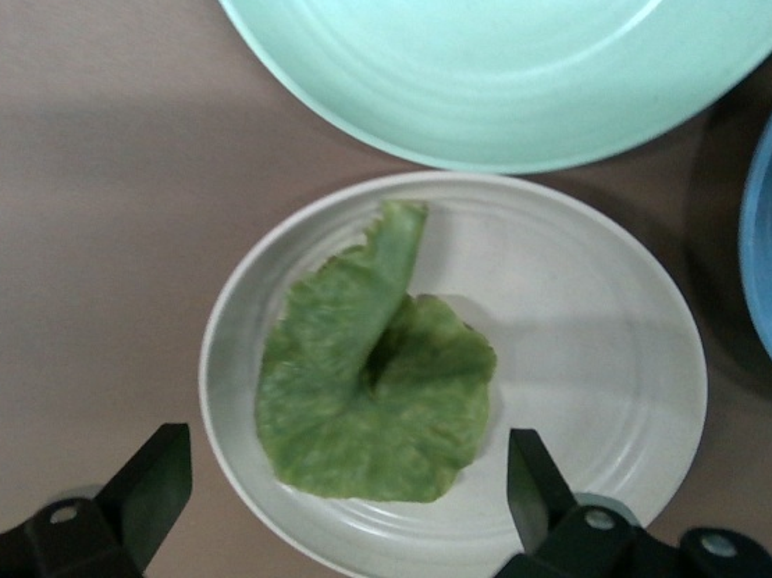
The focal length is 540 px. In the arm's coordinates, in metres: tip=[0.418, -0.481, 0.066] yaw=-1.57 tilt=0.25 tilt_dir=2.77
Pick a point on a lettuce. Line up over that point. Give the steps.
Lettuce: pixel (373, 391)
Going straight down, the gripper lands at: (371, 360)
Offset right in the image ~ 0.000 m
Offset up in the image ~ -0.017 m
Image right, in the arm's axes = (cos(yaw), sin(yaw)) = (cos(-1.57), sin(-1.57)) = (0.001, -1.000)
Image up, in the arm's axes = (-sin(yaw), cos(yaw)) = (1.000, 0.001)
Move = offset right * image right + offset up * image up = 0.000 * (0.001, -1.000) + (-0.017) * (1.000, 0.001) = (-0.017, 0.000) m
New position = tip + move = (0.418, -0.481) + (-0.017, 0.000) = (0.401, -0.481) m
Distance to move = sqrt((-0.017)**2 + 0.000**2) = 0.017 m
Already lined up (within 0.02 m)? 0.017 < 0.02, so yes
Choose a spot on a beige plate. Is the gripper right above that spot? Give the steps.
Beige plate: pixel (602, 356)
Going straight down, the gripper lands at: (371, 360)
Offset right in the image ~ 0.093 m
Offset up in the image ~ 0.000 m
Image right, in the arm's axes = (cos(yaw), sin(yaw)) = (cos(-1.57), sin(-1.57)) = (0.001, -1.000)
Image up, in the arm's axes = (-sin(yaw), cos(yaw)) = (1.000, 0.001)
Move = offset right * image right + offset up * image up = 0.093 * (0.001, -1.000) + 0.000 * (1.000, 0.001) = (0.000, -0.093) m
New position = tip + move = (0.418, -0.481) + (0.000, -0.093) = (0.418, -0.574) m
Distance to move = sqrt(0.000**2 + (-0.093)**2) = 0.093 m
Lined up (within 0.02 m)? 0.093 >= 0.02, so no
